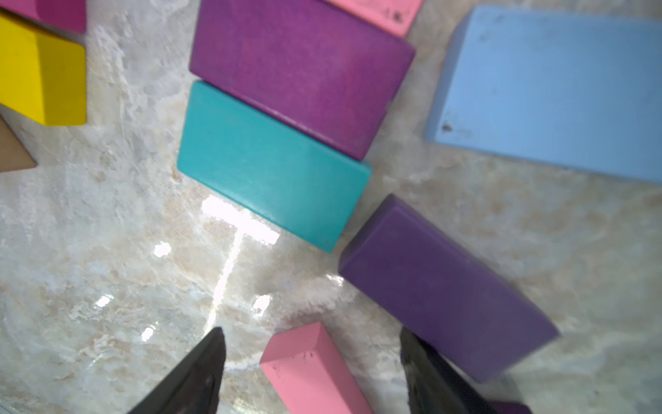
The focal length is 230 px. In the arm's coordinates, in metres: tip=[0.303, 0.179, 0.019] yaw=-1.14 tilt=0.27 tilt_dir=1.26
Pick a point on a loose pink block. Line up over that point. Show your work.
Loose pink block: pixel (308, 373)
Spot straight below the gripper: (317, 339)
Gap right in the picture ≈ -0.004 m
Gap up in the picture ≈ -0.013 m
Picture right, in the arm's axes = (cos(yaw), sin(yaw)) = (cos(-1.14), sin(-1.14)) = (0.418, -0.909)
Picture up, in the arm's axes = (-sin(yaw), cos(yaw)) = (0.909, 0.418)
Move = gap right × picture right + gap up × picture up = -0.004 × (0.418, -0.909) + (-0.013) × (0.909, 0.418) = (-0.013, -0.002) m
Target = tip + move = (0.303, 0.179) + (-0.013, -0.002) = (0.290, 0.177) m
Distance to move = √((-0.013)² + (-0.002)²) = 0.013 m
Lined up to begin with (within 0.02 m)? 0.013 < 0.02, so yes
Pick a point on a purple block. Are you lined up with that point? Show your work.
Purple block: pixel (444, 304)
Spot straight below the gripper: (317, 339)
Gap right in the picture ≈ 0.041 m
Gap up in the picture ≈ 0.027 m
Picture right, in the arm's axes = (cos(yaw), sin(yaw)) = (cos(-1.14), sin(-1.14)) = (0.418, -0.909)
Picture up, in the arm's axes = (-sin(yaw), cos(yaw)) = (0.909, 0.418)
Move = gap right × picture right + gap up × picture up = 0.041 × (0.418, -0.909) + 0.027 × (0.909, 0.418) = (0.042, -0.026) m
Target = tip + move = (0.303, 0.179) + (0.042, -0.026) = (0.345, 0.153) m
Distance to move = √(0.042² + (-0.026)²) = 0.049 m
Lined up (within 0.02 m)? 0.049 ≥ 0.02, so no
